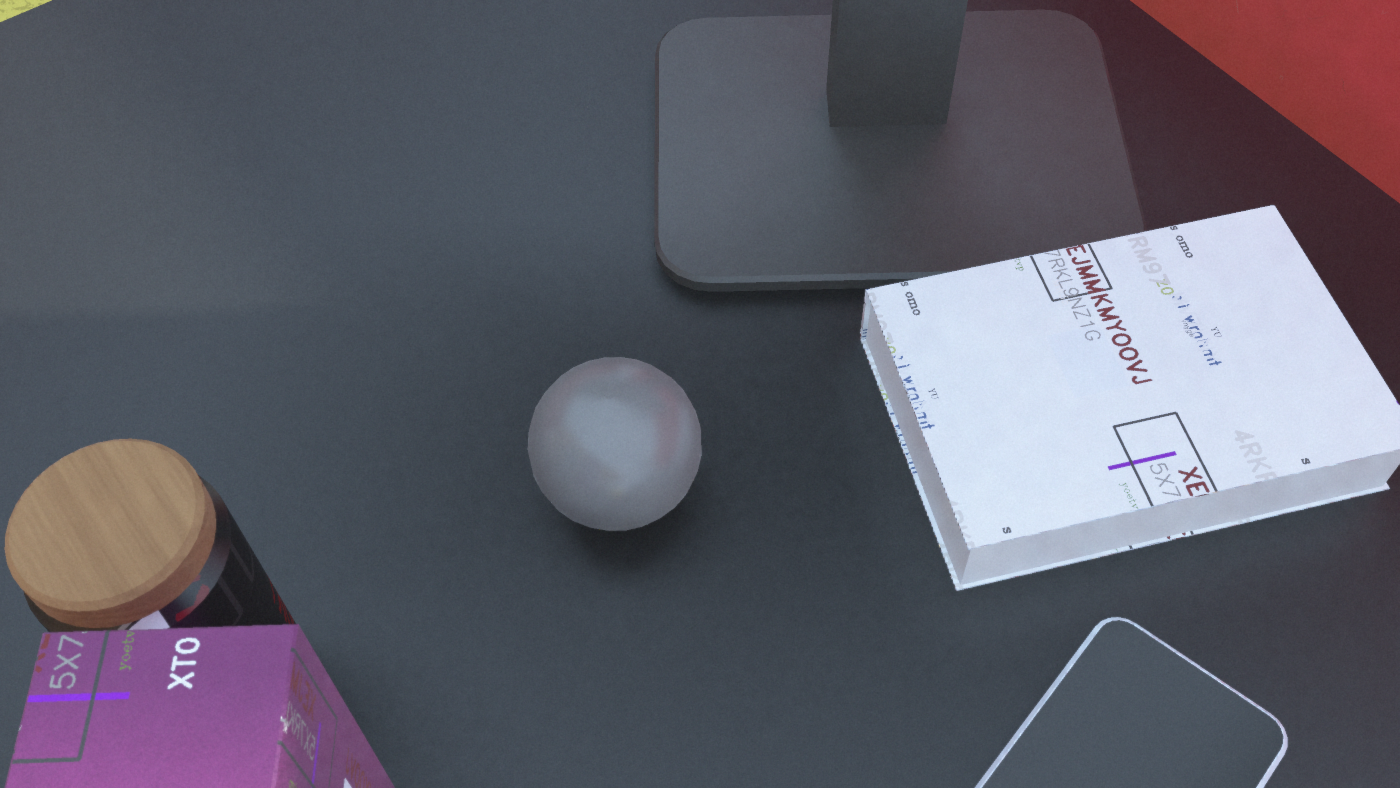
Which is the more distant of the book located at 1126,394 and the monitor located at 882,145? Reply in plain English.

It's the monitor.

Which is the more distant of the spot at pixel 83,662 and the spot at pixel 822,781? Reply in plain English.

It's the spot at pixel 822,781.

Which is the more distant of the spot at pixel 1129,118 and the ball located at 614,444? Reply in plain English.

It's the spot at pixel 1129,118.

Which is the more distant of the spot at pixel 307,696 and the spot at pixel 1221,398? Reply in plain English.

It's the spot at pixel 1221,398.

What depth does the camera see the spot at pixel 1333,495 at? Round it. Reply in plain English.

Its depth is about 57 centimeters.

From this vantage point, how far off is the spot at pixel 917,527? Round it. Reply in plain English.

I'd say 57 centimeters.

How far is the book located at 1126,394 to the monitor located at 882,145? Round it. Reply in plain English.

Straight line: 18 centimeters.

